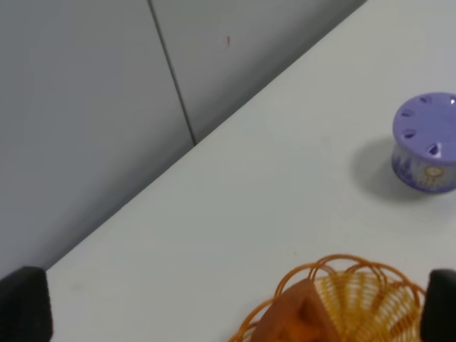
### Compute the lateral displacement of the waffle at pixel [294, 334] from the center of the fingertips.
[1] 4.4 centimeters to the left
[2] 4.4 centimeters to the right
[2]

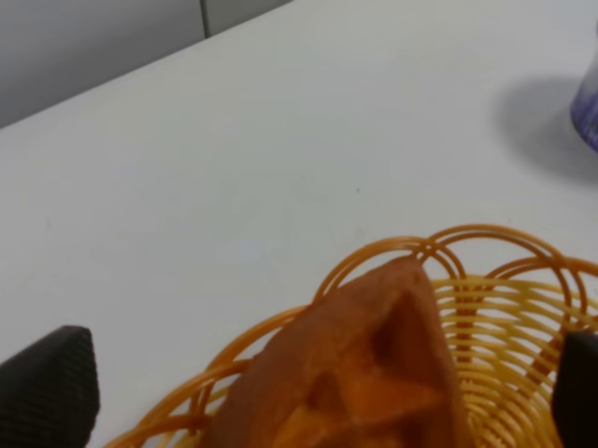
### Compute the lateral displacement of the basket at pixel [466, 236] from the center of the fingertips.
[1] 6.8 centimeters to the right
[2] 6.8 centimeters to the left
[1]

